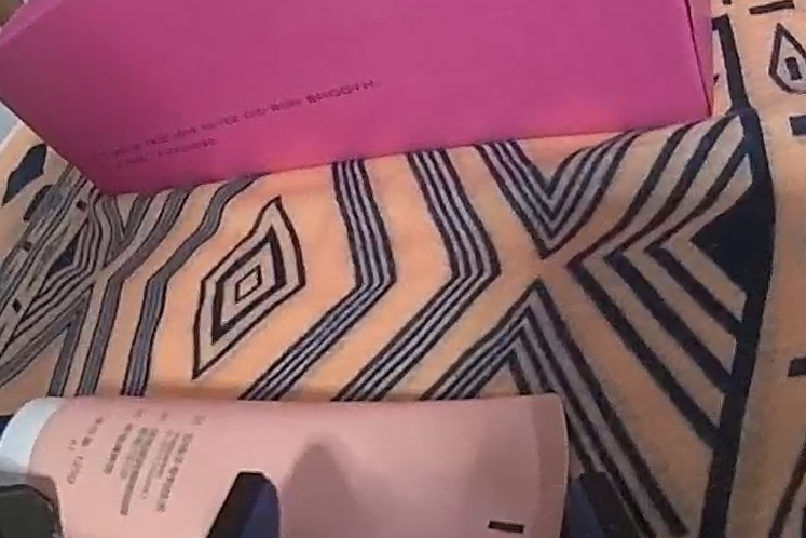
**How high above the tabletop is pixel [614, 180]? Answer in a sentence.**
It's 0 millimetres up.

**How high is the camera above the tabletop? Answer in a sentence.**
The camera is at 121 millimetres.

